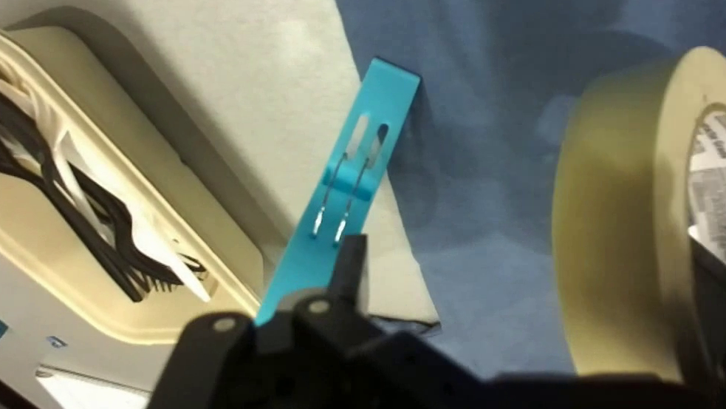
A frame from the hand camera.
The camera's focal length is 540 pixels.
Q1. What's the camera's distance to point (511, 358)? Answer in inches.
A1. 14.2

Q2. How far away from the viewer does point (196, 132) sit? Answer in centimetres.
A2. 29.9

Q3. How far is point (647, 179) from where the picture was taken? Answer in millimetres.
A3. 116

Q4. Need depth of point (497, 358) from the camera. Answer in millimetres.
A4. 365

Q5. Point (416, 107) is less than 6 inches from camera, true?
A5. No.

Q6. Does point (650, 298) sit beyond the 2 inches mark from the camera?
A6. Yes.

